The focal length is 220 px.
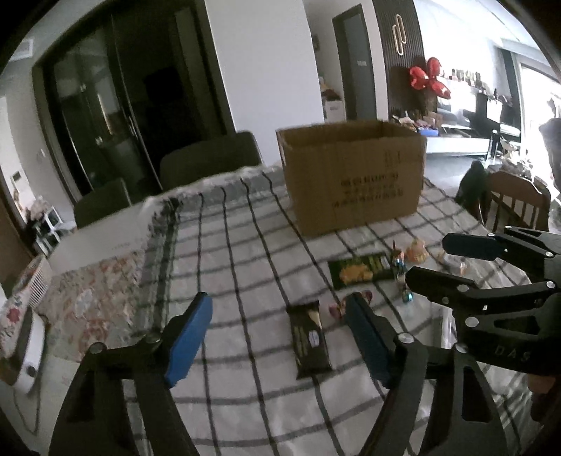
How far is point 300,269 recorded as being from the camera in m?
0.306

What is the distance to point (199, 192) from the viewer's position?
1.886 feet

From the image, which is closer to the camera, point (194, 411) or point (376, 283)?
point (194, 411)

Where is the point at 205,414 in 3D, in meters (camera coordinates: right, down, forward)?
(-0.078, 0.190, 0.166)

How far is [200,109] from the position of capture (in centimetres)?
123.1

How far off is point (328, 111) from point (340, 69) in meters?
0.786

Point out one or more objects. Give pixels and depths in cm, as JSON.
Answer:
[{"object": "cardboard box", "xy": [354, 175], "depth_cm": 28.5}]

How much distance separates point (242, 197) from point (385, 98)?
2421 mm

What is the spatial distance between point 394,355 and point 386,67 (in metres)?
2.698

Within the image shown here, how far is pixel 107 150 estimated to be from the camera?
1170mm

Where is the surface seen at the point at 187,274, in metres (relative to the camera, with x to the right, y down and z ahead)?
(-0.152, 0.060, 0.338)

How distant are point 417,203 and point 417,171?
69mm

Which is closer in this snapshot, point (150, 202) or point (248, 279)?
point (248, 279)

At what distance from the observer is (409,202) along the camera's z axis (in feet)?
1.074

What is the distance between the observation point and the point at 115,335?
0.254 meters

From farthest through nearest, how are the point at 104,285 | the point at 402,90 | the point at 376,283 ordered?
the point at 402,90 → the point at 104,285 → the point at 376,283

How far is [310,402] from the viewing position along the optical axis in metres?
0.168

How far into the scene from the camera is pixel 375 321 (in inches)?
3.22
